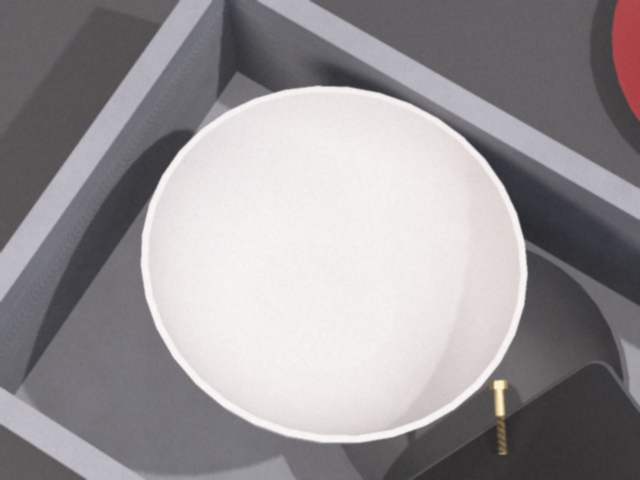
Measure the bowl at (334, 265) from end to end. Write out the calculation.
Physical size ≈ 18.5 cm
Edges: (200, 131), (466, 397)
Size in pixels = √((466 − 200)² + (397 − 131)²) = 376 px
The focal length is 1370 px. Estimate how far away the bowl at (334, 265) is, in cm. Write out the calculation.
Distance from the camera = focal length × physical size ÷ size in pixels = 1370 × 18.5 ÷ 376 = 67.4 cm
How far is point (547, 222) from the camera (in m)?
0.742
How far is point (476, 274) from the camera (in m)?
0.701
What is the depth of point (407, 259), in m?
0.728
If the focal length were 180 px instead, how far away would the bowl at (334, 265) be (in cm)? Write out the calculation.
Distance from the camera = focal length × physical size ÷ size in pixels = 180 × 18.5 ÷ 376 = 8.9 cm
